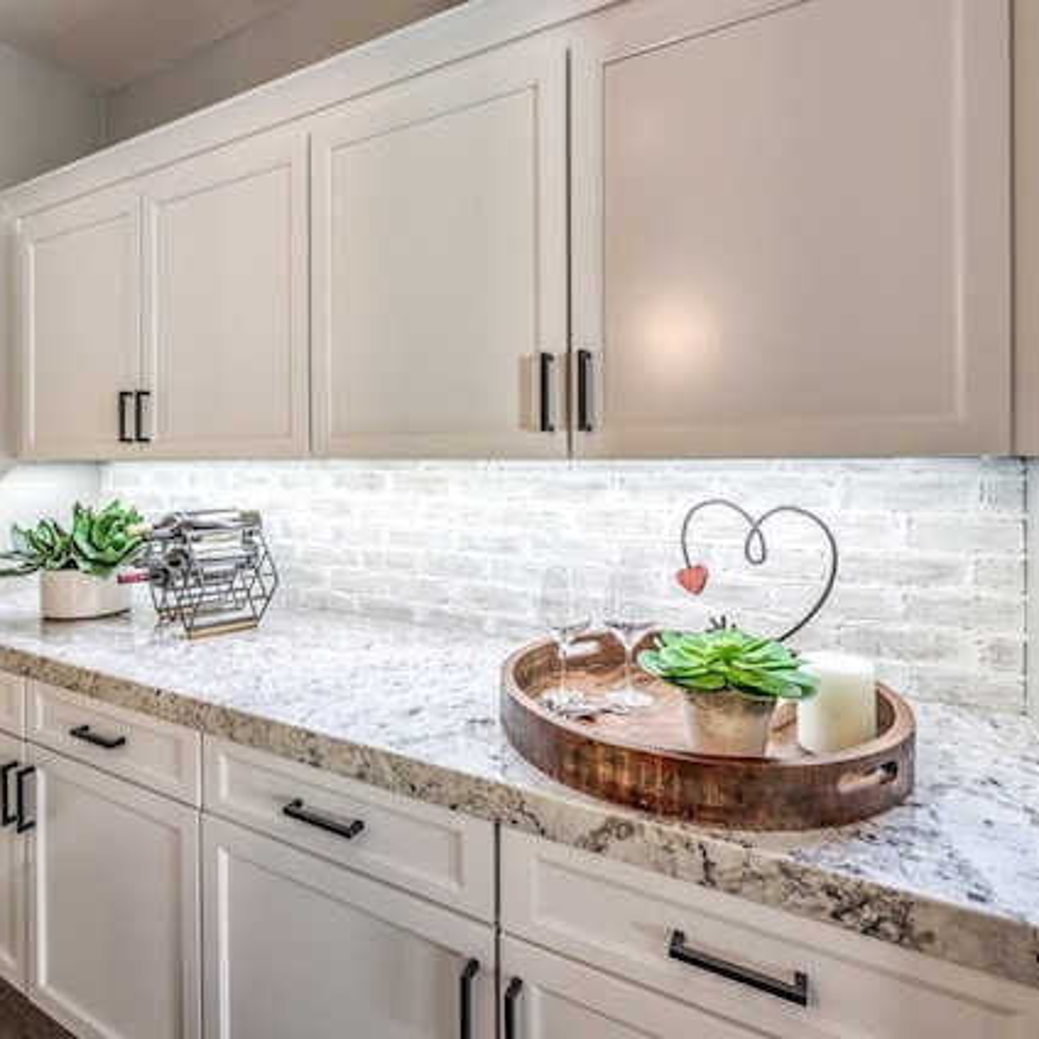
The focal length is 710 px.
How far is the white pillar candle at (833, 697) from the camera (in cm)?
95.6
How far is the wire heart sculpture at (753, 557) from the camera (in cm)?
138.5
